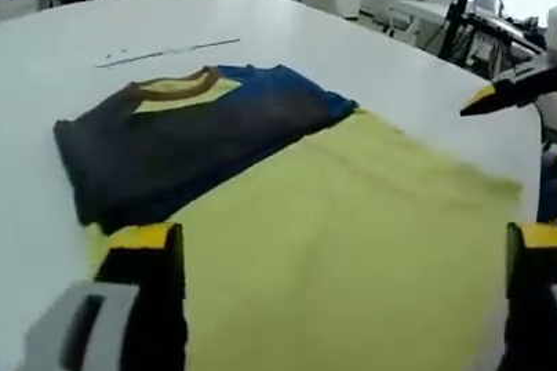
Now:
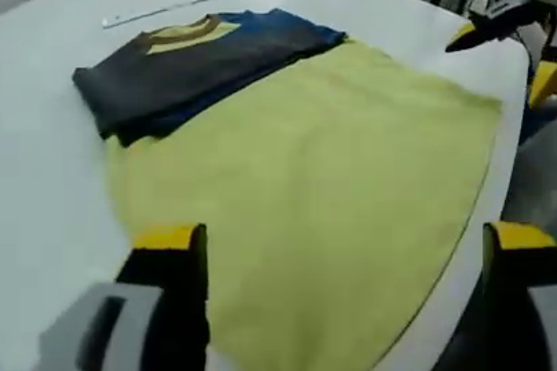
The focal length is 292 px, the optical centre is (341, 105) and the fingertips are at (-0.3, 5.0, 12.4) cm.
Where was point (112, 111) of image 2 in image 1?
[92, 189]
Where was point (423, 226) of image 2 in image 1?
[439, 337]
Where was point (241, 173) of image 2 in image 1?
[238, 285]
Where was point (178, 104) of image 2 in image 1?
[167, 189]
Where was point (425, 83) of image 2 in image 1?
[440, 166]
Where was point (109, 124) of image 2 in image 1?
[89, 208]
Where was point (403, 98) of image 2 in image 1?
[417, 187]
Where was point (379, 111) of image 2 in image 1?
[392, 204]
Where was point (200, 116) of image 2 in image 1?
[192, 206]
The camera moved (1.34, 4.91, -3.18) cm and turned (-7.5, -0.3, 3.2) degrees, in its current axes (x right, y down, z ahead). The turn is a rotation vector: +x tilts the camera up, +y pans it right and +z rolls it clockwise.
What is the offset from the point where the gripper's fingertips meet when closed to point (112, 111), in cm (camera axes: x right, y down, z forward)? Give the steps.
In image 1: (92, 189)
Lens distortion: too large to triangulate
Depth by eye ≈ 20.3 cm
Right of the camera ≈ -20.6 cm
Down from the camera ≈ 0.5 cm
From the fingertips = (right, down, depth) - fingertips = (-20.6, 0.5, 20.3) - (-0.3, 5.0, 12.4) = (-20.3, -4.5, 7.9) cm
Between the fingers? no
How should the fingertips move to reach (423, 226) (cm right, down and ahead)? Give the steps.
In image 1: (439, 337)
Lens distortion: too large to triangulate
Depth by eye ≈ 18.8 cm
Right of the camera ≈ 5.8 cm
Down from the camera ≈ 8.6 cm
From the fingertips = (right, down, depth) - fingertips = (5.8, 8.6, 18.8) - (-0.3, 5.0, 12.4) = (6.1, 3.6, 6.4) cm
Between the fingers? no
